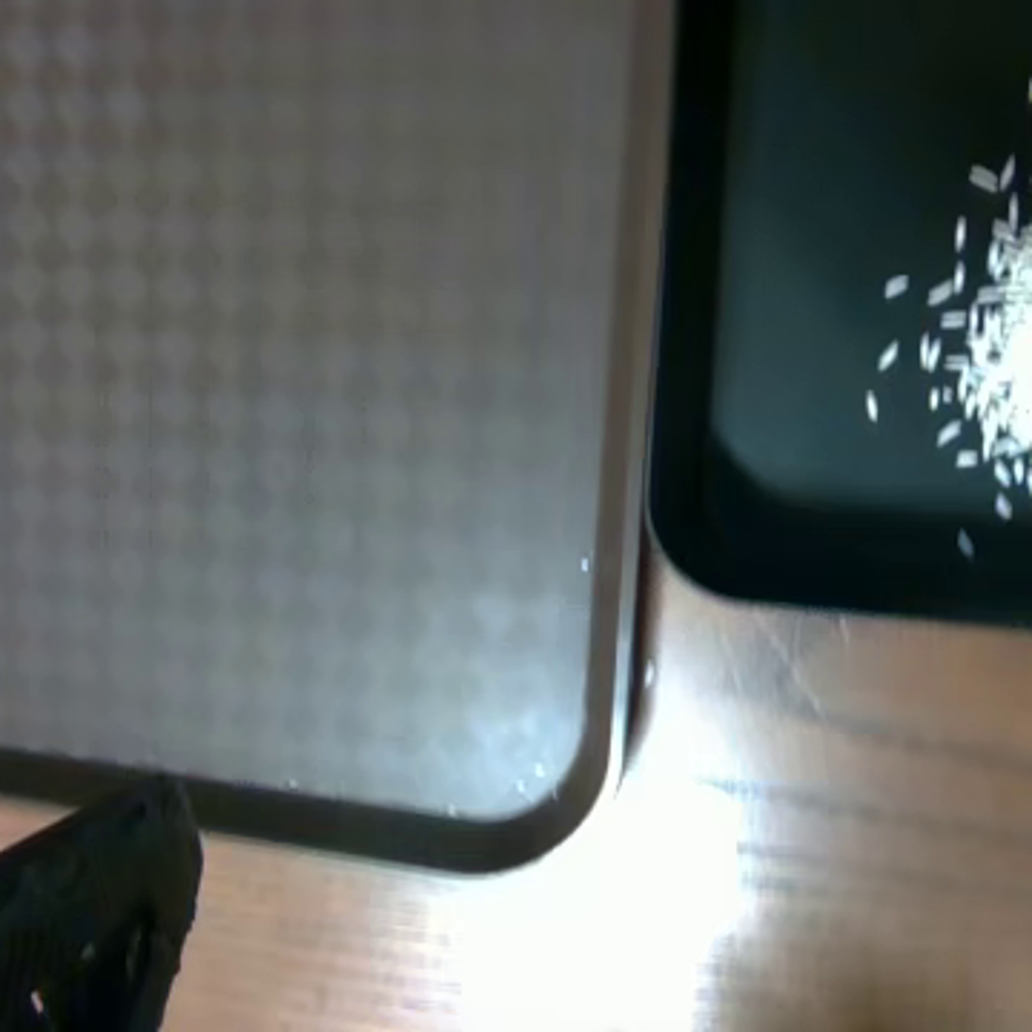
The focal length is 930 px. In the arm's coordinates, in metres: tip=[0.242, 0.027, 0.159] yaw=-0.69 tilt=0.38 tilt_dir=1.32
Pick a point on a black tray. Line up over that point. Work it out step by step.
Black tray: pixel (847, 98)
Spot straight below the gripper: (732, 608)
Error right in the image ≈ 0.026 m
Error up in the image ≈ 0.130 m
Image right, in the arm's axes = (cos(yaw), sin(yaw)) = (cos(-0.69), sin(-0.69)) = (0.771, -0.637)
Image up, in the arm's axes = (-sin(yaw), cos(yaw)) = (0.637, 0.771)
Move = error right × image right + error up × image up = 0.026 × (0.771, -0.637) + 0.130 × (0.637, 0.771) = (0.103, 0.084) m
Target = tip + move = (0.242, 0.027) + (0.103, 0.084) = (0.345, 0.111) m
Length of the move = √(0.103² + 0.084²) = 0.133 m
Already lined up (within 0.02 m)? 0.133 ≥ 0.02, so no
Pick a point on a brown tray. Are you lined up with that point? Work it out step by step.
Brown tray: pixel (196, 268)
Spot straight below the gripper: (732, 608)
Error right in the image ≈ -0.165 m
Error up in the image ≈ 0.092 m
Image right, in the arm's axes = (cos(yaw), sin(yaw)) = (cos(-0.69), sin(-0.69)) = (0.771, -0.637)
Image up, in the arm's axes = (-sin(yaw), cos(yaw)) = (0.637, 0.771)
Move = error right × image right + error up × image up = -0.165 × (0.771, -0.637) + 0.092 × (0.637, 0.771) = (-0.069, 0.176) m
Target = tip + move = (0.242, 0.027) + (-0.069, 0.176) = (0.173, 0.203) m
Length of the move = √((-0.069)² + 0.176²) = 0.189 m
Lined up (within 0.02 m)? 0.189 ≥ 0.02, so no
